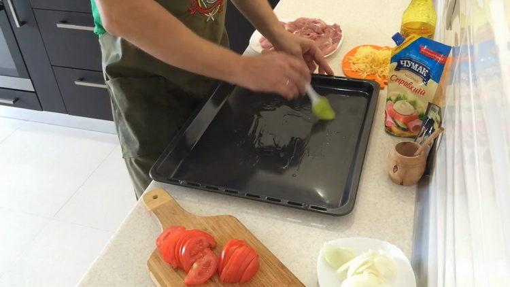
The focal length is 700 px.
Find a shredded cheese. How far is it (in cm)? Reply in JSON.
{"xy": [370, 62], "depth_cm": 148.3}
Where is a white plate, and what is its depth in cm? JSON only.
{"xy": [258, 35], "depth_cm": 164.4}
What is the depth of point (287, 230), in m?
1.16
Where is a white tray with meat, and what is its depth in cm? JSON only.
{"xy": [305, 30], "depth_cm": 162.0}
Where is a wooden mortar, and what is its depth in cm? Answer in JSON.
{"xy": [406, 163], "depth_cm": 117.1}
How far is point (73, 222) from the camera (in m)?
2.13
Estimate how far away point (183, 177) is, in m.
1.25
